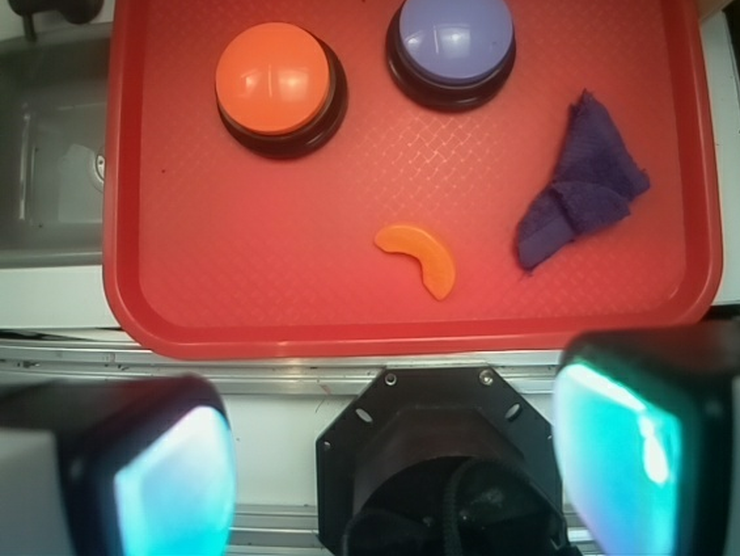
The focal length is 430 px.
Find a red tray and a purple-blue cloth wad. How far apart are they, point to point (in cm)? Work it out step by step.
Red tray: at (170, 282), depth ≈ 28.3 cm
Purple-blue cloth wad: at (579, 186), depth ≈ 26.9 cm
Difference across the image ≈ 27.3 cm
Depth difference = 28.3 - 26.9 = 1.4 cm
Straight-line distance = √(difference across the image² + depth difference²) = √(27.3² + 1.4²) = 27.3 cm
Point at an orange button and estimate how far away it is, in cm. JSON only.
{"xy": [278, 84], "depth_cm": 25.3}
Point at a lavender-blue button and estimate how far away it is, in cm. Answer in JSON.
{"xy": [452, 37], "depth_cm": 25.8}
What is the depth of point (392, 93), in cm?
29.0
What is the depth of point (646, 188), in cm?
28.0
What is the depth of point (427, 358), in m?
0.280
